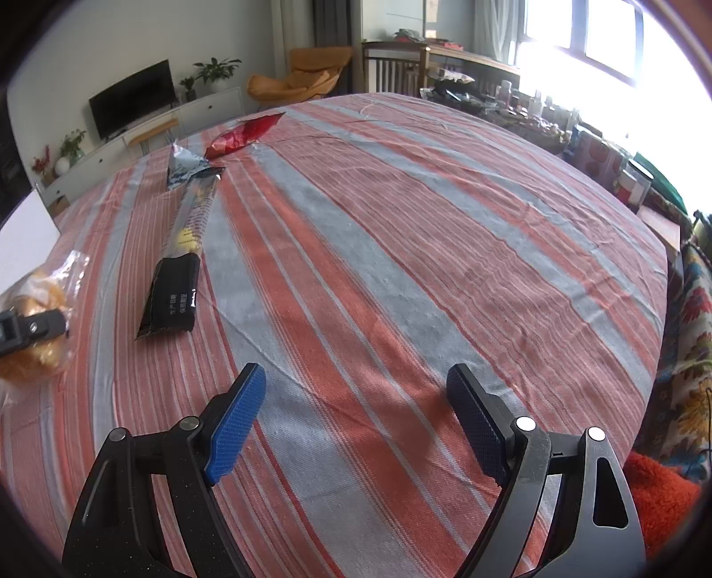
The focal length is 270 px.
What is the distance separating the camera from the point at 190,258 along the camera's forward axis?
0.16 m

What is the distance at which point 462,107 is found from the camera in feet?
1.99

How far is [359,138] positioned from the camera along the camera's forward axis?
1.016ft

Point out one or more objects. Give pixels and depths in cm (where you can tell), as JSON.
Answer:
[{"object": "red packet", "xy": [243, 134], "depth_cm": 30.8}, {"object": "long black stick packet", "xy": [183, 262], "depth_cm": 15.8}, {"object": "orange cushion", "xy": [659, 494]}, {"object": "blue-and-white packet", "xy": [185, 167], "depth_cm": 26.0}]

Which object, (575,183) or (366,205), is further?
(575,183)

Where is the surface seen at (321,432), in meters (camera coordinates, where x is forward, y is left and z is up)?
(0.104, 0.013, -0.058)

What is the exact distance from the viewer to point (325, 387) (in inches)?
4.62

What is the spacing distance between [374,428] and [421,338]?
5.0 cm

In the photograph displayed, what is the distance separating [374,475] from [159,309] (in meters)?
0.15

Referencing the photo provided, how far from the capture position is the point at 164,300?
13.9 cm

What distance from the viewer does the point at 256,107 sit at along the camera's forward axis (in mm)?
2131

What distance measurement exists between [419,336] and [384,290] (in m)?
0.03

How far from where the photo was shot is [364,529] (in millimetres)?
77

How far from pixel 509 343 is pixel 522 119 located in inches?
26.81

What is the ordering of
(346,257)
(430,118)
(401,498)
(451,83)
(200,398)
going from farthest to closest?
(451,83)
(430,118)
(346,257)
(200,398)
(401,498)

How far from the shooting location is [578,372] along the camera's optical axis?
0.364ft

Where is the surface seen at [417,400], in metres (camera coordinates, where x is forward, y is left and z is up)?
(0.112, -0.028, -0.047)

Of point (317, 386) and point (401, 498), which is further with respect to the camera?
point (317, 386)
